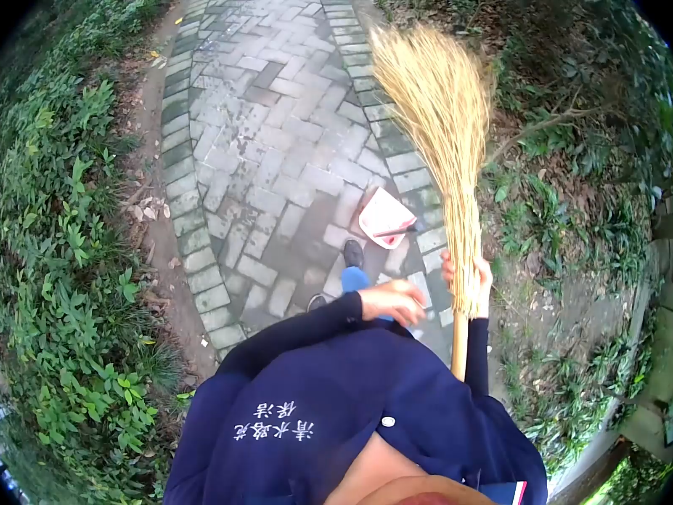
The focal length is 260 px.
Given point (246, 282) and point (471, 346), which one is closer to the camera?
point (471, 346)

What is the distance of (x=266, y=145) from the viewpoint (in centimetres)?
143.2

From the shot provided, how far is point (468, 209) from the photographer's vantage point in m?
0.486

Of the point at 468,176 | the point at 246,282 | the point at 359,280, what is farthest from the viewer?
the point at 246,282

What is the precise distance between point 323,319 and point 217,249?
1211 millimetres

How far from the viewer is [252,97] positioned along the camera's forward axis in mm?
1470

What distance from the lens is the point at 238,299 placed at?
1.393m

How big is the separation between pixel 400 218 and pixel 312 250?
515mm

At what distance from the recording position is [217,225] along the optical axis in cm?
141.3

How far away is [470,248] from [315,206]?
1050 mm

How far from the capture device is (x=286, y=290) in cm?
139.4

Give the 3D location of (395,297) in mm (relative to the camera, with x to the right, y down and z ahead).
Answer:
(110, 83, 465)

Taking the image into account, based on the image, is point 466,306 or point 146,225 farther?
point 146,225

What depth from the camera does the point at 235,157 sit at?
1434mm

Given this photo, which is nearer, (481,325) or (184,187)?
(481,325)

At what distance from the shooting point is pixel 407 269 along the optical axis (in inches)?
56.31

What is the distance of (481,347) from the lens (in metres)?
0.428

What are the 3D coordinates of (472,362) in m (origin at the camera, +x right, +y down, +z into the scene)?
(0.255, 0.202, 0.402)

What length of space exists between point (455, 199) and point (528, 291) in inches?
63.01

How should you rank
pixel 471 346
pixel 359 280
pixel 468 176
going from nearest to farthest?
pixel 471 346 → pixel 468 176 → pixel 359 280

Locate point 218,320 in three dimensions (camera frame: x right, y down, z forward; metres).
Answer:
(-0.714, 0.406, 1.413)

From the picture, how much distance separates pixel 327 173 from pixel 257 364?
1212 millimetres

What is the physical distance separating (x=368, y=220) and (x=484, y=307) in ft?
3.092
